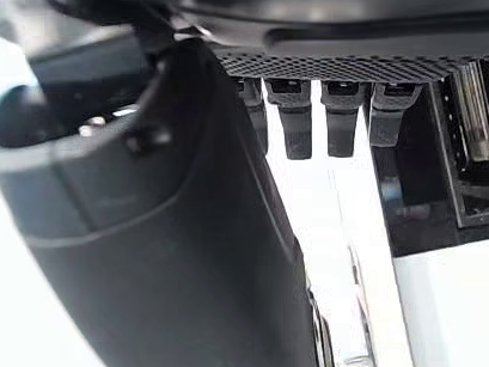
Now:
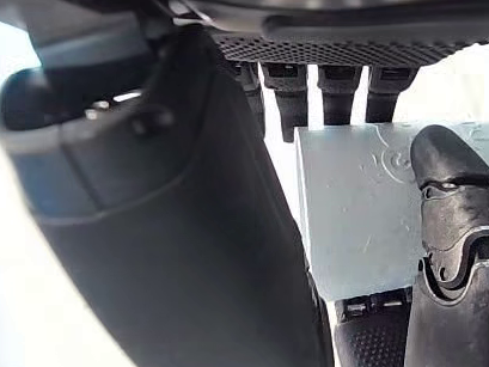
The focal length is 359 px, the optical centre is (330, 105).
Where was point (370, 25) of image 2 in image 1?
on the gripper
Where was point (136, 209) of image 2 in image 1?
on the gripper
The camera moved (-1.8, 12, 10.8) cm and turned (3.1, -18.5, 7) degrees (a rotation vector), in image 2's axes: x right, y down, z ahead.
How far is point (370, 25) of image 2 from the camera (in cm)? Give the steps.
Match in image 1: it moves with the camera, so can't triangulate
Depth ≈ 6.6 cm
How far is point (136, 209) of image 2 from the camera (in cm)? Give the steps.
Match in image 1: it moves with the camera, so can't triangulate
Depth ≈ 5.5 cm
